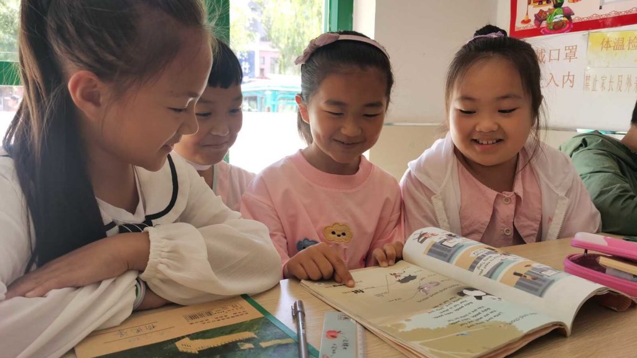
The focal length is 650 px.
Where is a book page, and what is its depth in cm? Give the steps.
Pixel: (501, 273)
Opposite edges: (407, 240), (583, 302)
Size in pixels = sqrt((583 - 407)^2 + (302 - 240)^2) = 187 px
Physical size: about 21.3 cm
Distance from the camera = focal length * physical size / size in pixels = 650 * 21.3 / 187 = 74.0 cm
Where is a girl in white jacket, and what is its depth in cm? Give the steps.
Pixel: (496, 155)
Opposite edges: (479, 31), (507, 243)
Size in pixels = sqrt((507 - 479)^2 + (243 - 31)^2) = 214 px
Physical size: about 36.0 cm
Distance from the camera = focal length * physical size / size in pixels = 650 * 36.0 / 214 = 109.3 cm
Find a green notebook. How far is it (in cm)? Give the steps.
Pixel: (197, 333)
Opposite edges: (75, 347), (312, 347)
Size in pixels = 312 - 75 = 237 px
Physical size: about 22.8 cm
Distance from the camera = focal length * physical size / size in pixels = 650 * 22.8 / 237 = 62.5 cm
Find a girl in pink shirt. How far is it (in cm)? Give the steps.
Pixel: (334, 167)
Opposite edges: (321, 278), (348, 31)
Size in pixels = sqrt((348 - 321)^2 + (278 - 31)^2) = 248 px
Physical size: about 40.2 cm
Distance from the camera = focal length * physical size / size in pixels = 650 * 40.2 / 248 = 105.4 cm
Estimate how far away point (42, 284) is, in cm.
63.2
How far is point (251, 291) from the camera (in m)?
0.719
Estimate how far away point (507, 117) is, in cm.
105.3
